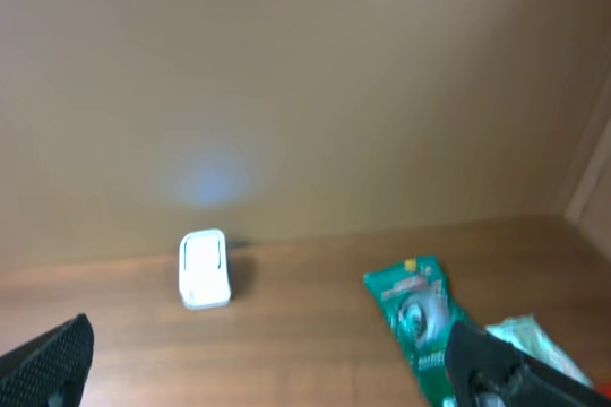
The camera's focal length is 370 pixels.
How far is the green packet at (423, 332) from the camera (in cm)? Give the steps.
Physical size ≈ 11.9 cm
Edge pixels: (400, 345), (463, 312)
Apparent size = sqrt((463 - 400)^2 + (345 - 312)^2) = 71 px
Distance = focal length * physical size / apparent size = 370 * 11.9 / 71 = 62.0 cm
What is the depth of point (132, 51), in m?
0.56
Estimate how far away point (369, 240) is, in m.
0.78
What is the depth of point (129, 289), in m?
0.76
